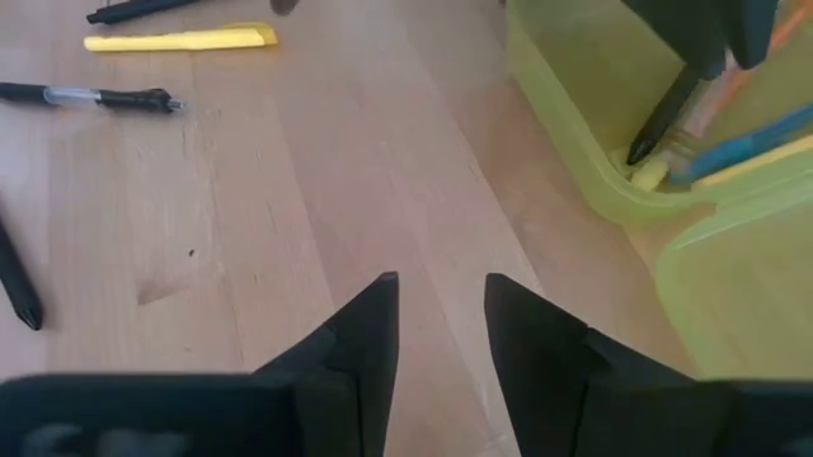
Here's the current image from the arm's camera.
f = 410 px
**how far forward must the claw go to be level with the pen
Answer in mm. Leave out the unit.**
172

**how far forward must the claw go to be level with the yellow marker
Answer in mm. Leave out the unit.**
196

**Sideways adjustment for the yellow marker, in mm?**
159 left

